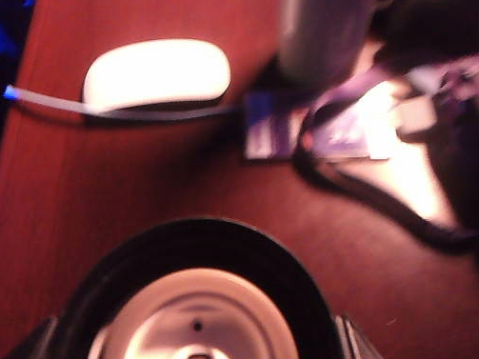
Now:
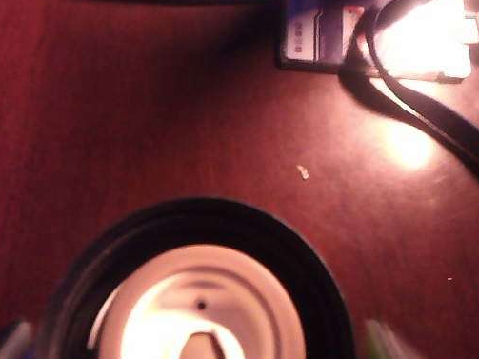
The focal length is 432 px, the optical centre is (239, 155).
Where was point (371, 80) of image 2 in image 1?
[315, 167]
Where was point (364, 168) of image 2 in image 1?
[314, 238]
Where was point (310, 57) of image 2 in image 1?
[267, 154]
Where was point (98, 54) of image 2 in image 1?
[105, 170]
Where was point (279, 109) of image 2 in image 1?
[245, 197]
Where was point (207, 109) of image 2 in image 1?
[189, 202]
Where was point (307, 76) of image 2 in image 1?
[266, 168]
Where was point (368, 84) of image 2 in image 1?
[313, 170]
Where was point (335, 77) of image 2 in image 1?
[288, 167]
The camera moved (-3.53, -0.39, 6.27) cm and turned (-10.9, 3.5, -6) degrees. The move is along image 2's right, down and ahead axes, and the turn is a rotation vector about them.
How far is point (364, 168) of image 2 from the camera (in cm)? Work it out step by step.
Same point in image 1: (314, 238)
Lens distortion: small
Without the rotation = (314, 238) rotated by (10.9, -3.5, 6) degrees = (281, 160)
Parallax in x = 281 - 364 = -83 px
Pixels from centre = 281 - 239 = 42 px
Depth = (focal length × move right - pixels from centre × move ahead) / parallax = (432 × (-3.53) - 42 × 6.27) / (-83) = (-1524.96 - 263.34) / (-83) = -1788.3 / (-83) = 21.5 cm
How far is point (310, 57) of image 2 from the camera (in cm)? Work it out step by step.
Same point in image 1: (267, 154)
Lens distortion: small
Without the rotation = (267, 154) rotated by (10.9, -3.5, 6) degrees = (245, 73)
Parallax in x = 245 - 310 = -65 px
Pixels from centre = 245 - 239 = 6 px
Depth = (focal length × move right - pixels from centre × move ahead) / parallax = (432 × (-3.53) - 6 × 6.27) / (-65) = (-1524.96 - 37.62) / (-65) = -1562.58 / (-65) = 24.0 cm
